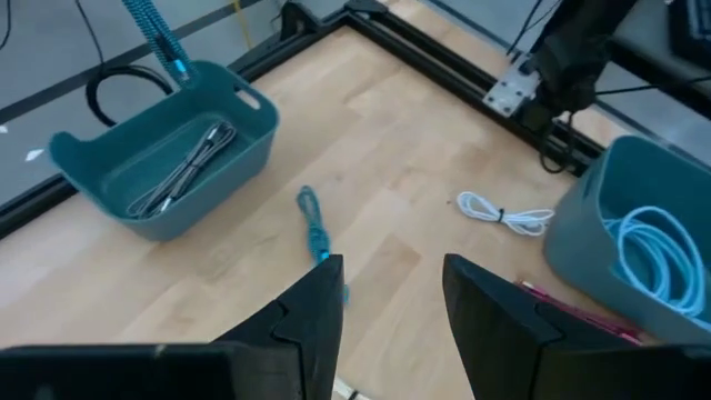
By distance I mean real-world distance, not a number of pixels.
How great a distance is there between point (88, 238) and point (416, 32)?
1.922 ft

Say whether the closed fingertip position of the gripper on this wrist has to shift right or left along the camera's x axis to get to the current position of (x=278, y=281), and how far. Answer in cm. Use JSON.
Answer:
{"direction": "left", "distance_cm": 9.8}

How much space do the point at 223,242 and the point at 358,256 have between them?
154 mm

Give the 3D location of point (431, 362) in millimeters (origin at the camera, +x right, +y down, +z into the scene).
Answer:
(78, 170, 382)

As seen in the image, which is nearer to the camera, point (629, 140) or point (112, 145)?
point (112, 145)

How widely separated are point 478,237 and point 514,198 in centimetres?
9.7

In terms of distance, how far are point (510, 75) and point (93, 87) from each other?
1.387m

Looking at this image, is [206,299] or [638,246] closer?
[206,299]

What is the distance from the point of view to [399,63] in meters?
0.615

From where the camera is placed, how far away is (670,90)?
0.703 metres

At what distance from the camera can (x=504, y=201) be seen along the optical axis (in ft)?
1.669

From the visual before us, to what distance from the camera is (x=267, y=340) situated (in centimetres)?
5.9

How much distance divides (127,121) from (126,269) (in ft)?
0.543

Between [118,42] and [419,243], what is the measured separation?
5.832 ft

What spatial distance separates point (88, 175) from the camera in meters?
0.382

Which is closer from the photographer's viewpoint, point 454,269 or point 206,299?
point 454,269

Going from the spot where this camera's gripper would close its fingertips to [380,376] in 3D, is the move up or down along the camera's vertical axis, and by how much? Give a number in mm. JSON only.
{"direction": "down", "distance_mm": 157}

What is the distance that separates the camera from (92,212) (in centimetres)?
39.4

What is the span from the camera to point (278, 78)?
0.545 meters

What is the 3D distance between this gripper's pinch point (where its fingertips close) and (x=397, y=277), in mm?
323

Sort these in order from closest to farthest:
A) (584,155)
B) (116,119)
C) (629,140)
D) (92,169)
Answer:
(92,169), (629,140), (584,155), (116,119)

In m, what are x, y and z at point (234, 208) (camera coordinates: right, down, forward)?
(-0.147, 0.006, 0.428)

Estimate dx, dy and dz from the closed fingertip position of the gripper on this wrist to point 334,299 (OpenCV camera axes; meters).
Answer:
(-0.016, 0.003, -0.025)

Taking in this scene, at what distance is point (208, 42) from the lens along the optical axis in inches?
67.60

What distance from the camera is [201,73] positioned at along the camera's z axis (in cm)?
44.3

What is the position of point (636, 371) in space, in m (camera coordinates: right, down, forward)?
(0.032, 0.019, 0.041)

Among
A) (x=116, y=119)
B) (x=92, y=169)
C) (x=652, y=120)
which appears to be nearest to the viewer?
(x=92, y=169)
